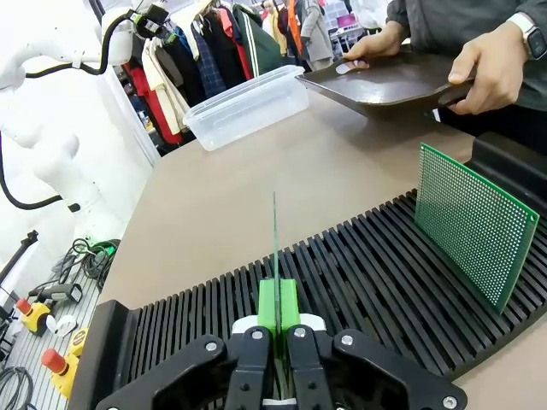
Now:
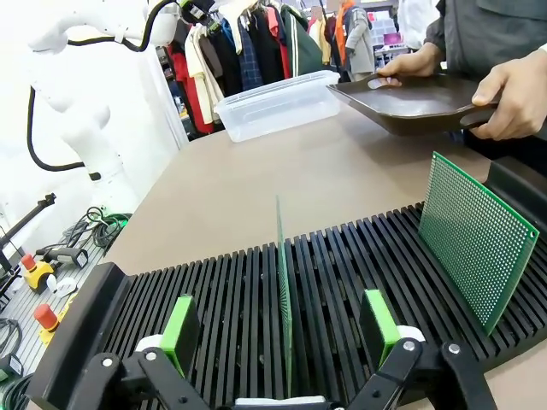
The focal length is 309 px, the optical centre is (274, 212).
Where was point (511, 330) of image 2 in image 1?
[521, 304]
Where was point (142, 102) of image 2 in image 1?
[107, 123]
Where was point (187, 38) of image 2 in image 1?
[143, 52]
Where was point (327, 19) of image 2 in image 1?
[279, 10]
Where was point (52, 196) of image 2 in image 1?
[34, 233]
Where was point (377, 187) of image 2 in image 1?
[363, 179]
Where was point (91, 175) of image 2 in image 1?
[70, 207]
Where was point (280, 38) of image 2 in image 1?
[236, 37]
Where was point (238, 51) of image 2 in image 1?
[195, 57]
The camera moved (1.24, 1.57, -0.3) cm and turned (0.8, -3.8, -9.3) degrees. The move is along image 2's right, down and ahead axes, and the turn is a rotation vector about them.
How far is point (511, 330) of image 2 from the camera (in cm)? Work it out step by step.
Same point in image 1: (521, 304)
Lens distortion: too large to triangulate
Depth: about 14.3 cm
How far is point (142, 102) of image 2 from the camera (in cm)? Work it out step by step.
Same point in image 1: (107, 123)
Lens distortion: too large to triangulate
Depth: about 175.7 cm
